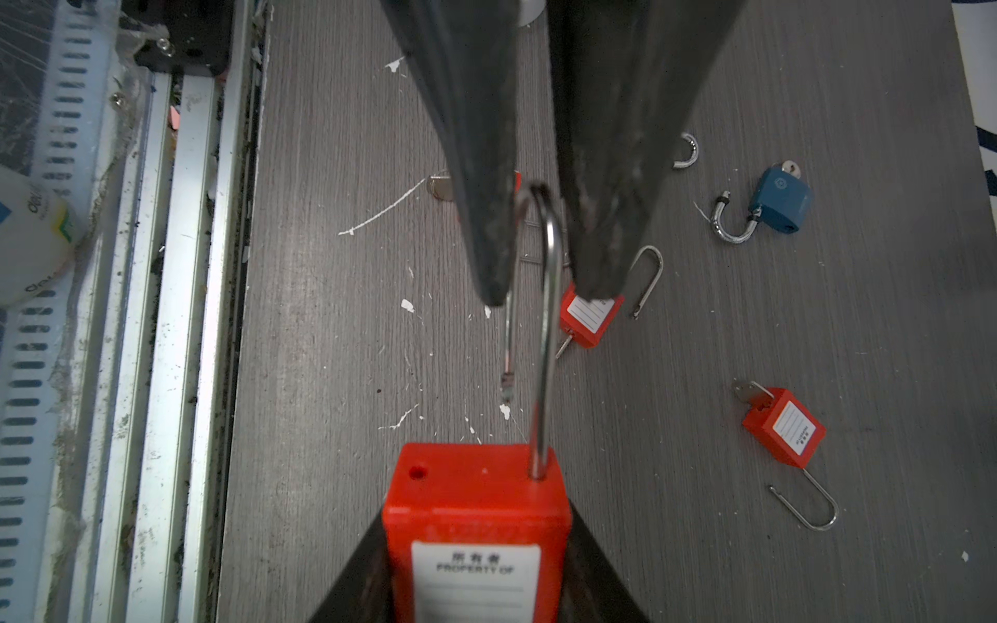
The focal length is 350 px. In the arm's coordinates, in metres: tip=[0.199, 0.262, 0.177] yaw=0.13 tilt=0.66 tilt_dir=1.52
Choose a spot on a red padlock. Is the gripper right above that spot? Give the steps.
Red padlock: pixel (478, 501)
Where the gripper would land: (474, 513)
Error right in the image ≈ -0.002 m
Error up in the image ≈ 0.010 m
Image right, in the arm's axes = (cos(yaw), sin(yaw)) = (cos(0.13), sin(0.13)) = (0.992, 0.130)
Image up, in the arm's axes = (-sin(yaw), cos(yaw)) = (-0.130, 0.992)
Move = error right × image right + error up × image up = -0.002 × (0.992, 0.130) + 0.010 × (-0.130, 0.992) = (-0.003, 0.010) m
New position = tip + move = (0.199, 0.262) + (-0.003, 0.010) = (0.196, 0.272) m
Distance to move = √((-0.003)² + 0.010²) = 0.010 m
Lined up (within 0.02 m)? 0.010 < 0.02, so yes
